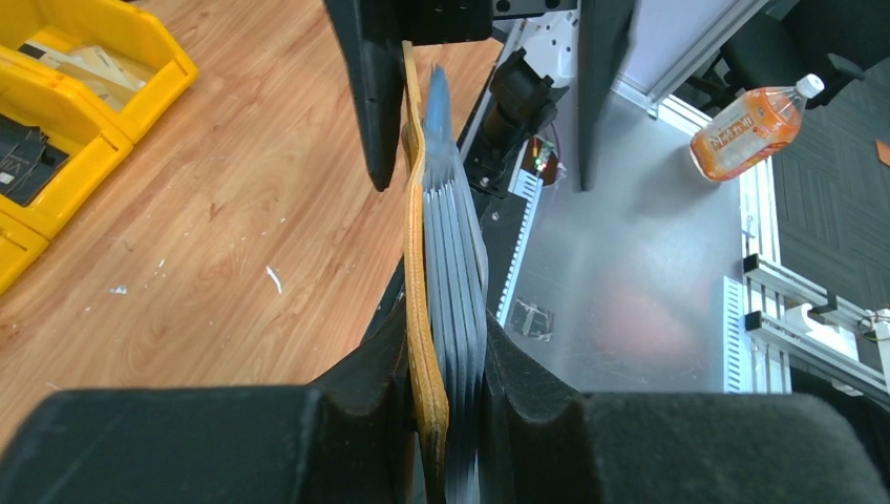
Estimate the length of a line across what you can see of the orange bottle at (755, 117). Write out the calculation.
Physical span ≈ 10.4 cm
Endpoints: (742, 95), (775, 151)
Span in pixels = √((775 − 742)² + (151 − 95)²) = 65 px
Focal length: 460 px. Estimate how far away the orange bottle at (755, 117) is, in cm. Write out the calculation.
Distance from the camera = focal length × physical span ÷ span in pixels = 460 × 10.4 ÷ 65 = 73.6 cm
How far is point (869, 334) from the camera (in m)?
0.756
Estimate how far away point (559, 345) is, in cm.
56.0
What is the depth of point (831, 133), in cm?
291.2
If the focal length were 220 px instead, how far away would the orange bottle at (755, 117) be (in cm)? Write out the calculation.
Distance from the camera = focal length × physical span ÷ span in pixels = 220 × 10.4 ÷ 65 = 35.2 cm
